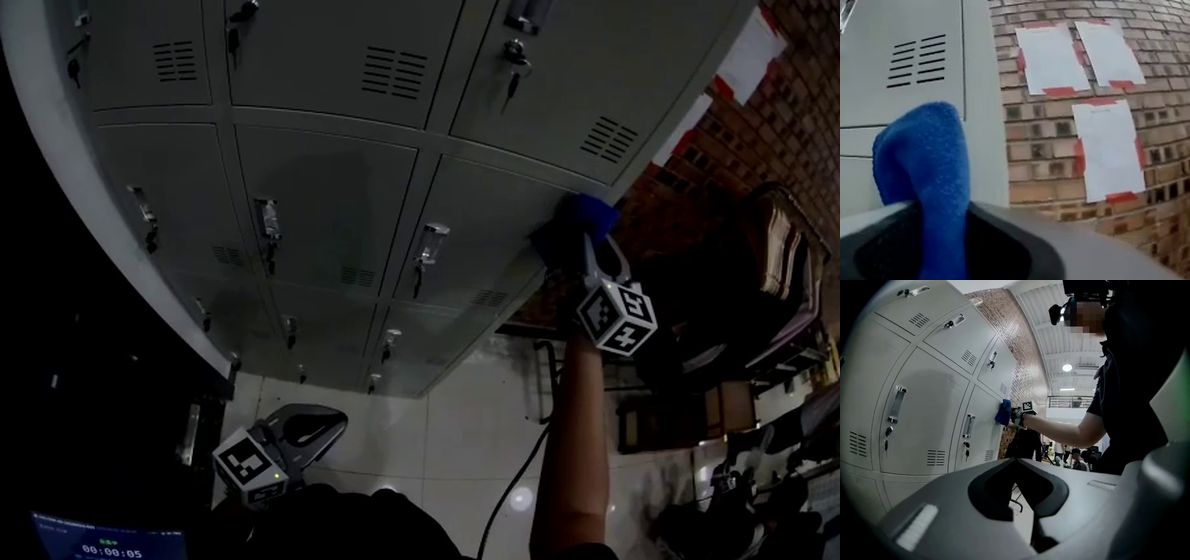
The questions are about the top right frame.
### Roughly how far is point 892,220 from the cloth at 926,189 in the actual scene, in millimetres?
28 mm

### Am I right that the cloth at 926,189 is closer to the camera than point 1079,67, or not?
yep

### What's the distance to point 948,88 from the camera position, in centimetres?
15.3 cm

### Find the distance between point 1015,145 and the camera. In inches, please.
23.1 in

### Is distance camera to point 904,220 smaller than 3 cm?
nope

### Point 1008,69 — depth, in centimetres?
64.2 cm

